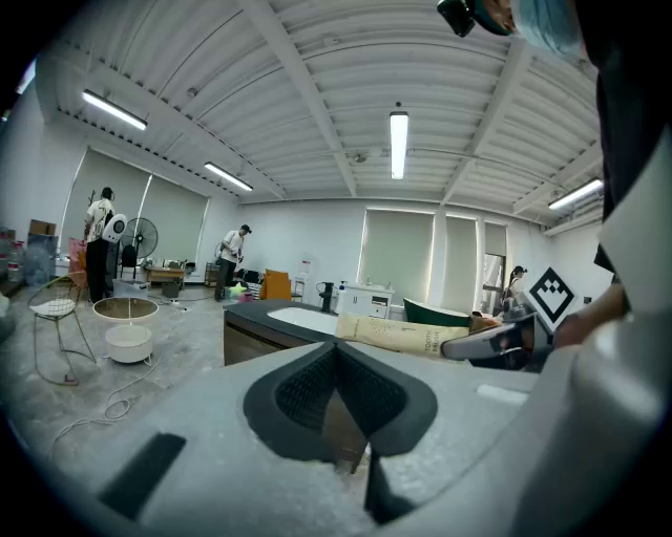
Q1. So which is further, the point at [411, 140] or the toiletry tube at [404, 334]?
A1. point at [411, 140]

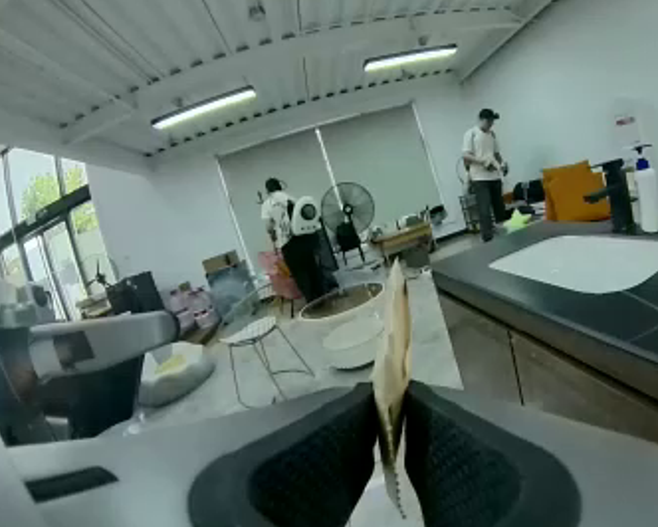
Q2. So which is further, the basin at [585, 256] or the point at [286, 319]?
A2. point at [286, 319]

